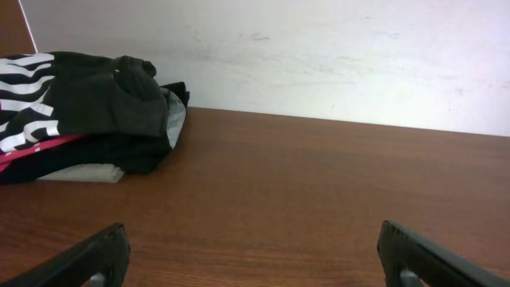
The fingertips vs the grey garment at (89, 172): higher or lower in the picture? lower
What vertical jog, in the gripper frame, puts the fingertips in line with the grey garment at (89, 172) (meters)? 0.12 meters down
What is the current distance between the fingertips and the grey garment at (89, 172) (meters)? 0.36 meters
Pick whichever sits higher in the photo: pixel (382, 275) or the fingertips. the fingertips
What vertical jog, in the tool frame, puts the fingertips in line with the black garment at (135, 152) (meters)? 0.10 meters down
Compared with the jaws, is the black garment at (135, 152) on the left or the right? left
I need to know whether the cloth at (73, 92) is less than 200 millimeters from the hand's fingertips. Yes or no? no
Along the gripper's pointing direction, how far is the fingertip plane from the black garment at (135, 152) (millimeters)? 253 millimeters
